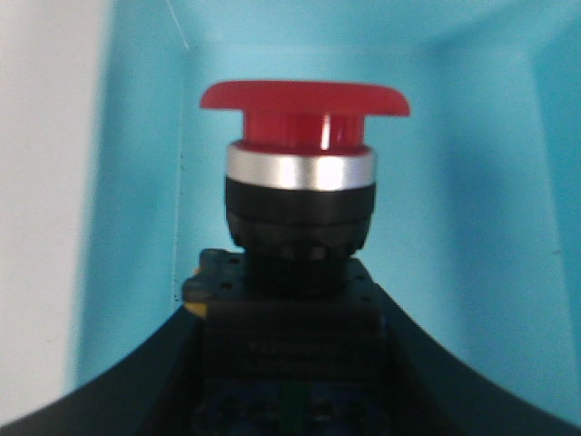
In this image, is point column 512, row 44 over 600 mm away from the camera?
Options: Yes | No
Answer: No
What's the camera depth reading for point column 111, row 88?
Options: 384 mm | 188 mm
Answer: 188 mm
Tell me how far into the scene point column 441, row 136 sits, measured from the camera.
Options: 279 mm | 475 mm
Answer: 279 mm
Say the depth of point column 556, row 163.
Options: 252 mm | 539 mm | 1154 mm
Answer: 252 mm
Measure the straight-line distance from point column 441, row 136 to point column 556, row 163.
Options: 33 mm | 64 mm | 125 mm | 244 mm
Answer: 64 mm
